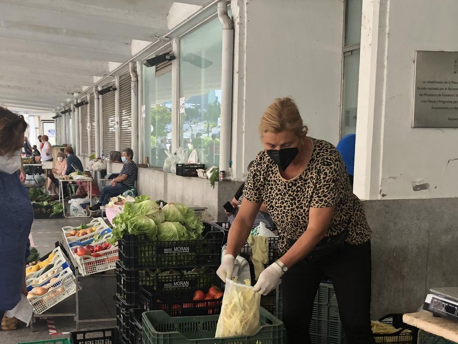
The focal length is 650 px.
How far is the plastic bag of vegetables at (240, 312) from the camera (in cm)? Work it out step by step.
Edge pixels: (230, 279), (230, 337)
True size: about 33.4 cm
Size in pixels = 337 - 279 = 58 px
Distance from the camera = focal length * true size / size in pixels = 650 * 33.4 / 58 = 374.3 cm
